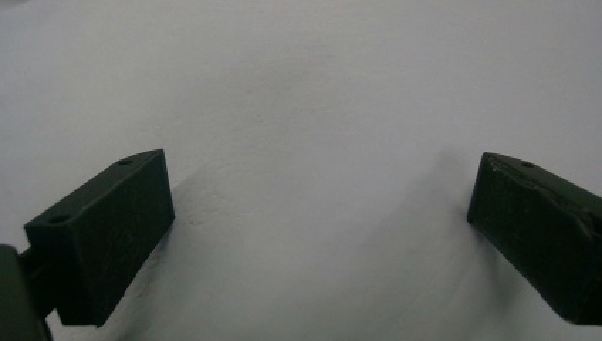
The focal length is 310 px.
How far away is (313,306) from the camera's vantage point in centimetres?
8.7

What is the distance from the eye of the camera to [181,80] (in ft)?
0.389

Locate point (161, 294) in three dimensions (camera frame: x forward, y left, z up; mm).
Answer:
(88, 40, -35)

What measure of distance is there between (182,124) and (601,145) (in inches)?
6.01

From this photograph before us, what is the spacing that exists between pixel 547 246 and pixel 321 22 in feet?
0.376

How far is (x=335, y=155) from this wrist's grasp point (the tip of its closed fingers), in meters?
0.007

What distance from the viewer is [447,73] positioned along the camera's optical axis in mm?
124

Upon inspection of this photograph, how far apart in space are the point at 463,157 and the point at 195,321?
0.101m

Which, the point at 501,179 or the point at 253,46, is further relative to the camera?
the point at 253,46

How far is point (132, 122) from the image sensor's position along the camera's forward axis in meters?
0.110

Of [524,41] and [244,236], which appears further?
[524,41]

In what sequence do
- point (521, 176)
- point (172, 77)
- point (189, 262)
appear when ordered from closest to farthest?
point (521, 176)
point (189, 262)
point (172, 77)

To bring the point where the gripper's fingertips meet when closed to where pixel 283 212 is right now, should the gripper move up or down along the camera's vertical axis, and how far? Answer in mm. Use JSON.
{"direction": "down", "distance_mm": 18}

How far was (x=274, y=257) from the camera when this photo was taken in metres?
0.093

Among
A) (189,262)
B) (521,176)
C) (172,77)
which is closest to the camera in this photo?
(521,176)

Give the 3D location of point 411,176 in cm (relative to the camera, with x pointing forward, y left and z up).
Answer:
(10.5, -3.7, -0.2)

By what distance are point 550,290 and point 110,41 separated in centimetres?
16.4

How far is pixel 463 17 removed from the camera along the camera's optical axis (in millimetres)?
137

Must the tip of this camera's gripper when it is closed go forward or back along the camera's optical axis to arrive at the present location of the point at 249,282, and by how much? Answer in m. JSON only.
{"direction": "back", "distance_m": 0.018}

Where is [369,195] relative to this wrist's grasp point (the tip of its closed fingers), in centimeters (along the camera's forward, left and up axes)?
(-0.6, -1.8, -1.3)

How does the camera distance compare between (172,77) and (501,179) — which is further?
(172,77)

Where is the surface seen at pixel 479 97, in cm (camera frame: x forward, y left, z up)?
(12.0, -6.9, 2.9)

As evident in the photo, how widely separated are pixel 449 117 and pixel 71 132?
0.450 ft

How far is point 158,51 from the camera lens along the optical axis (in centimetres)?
12.4

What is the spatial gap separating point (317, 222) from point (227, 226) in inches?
1.10

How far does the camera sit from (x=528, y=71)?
12.5cm

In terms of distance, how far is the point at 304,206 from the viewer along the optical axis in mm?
99
